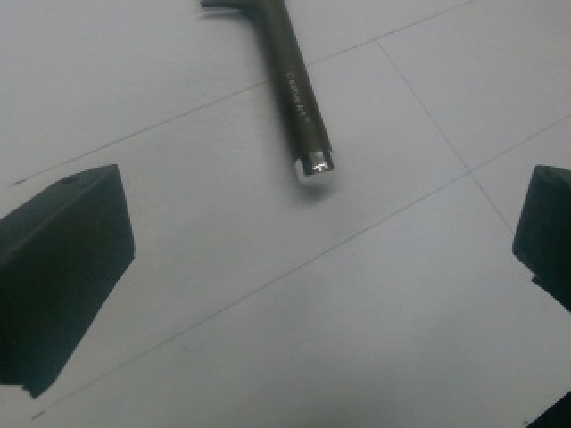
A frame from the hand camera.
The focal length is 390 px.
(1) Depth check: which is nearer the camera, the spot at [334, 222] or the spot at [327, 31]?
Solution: The spot at [334, 222].
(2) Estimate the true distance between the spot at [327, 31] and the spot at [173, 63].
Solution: About 8.7cm.
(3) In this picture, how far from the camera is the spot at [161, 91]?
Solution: About 19.6cm.
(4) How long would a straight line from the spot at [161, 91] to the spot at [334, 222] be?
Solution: About 10.8cm.
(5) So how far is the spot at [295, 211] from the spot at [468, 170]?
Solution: About 9.5cm.
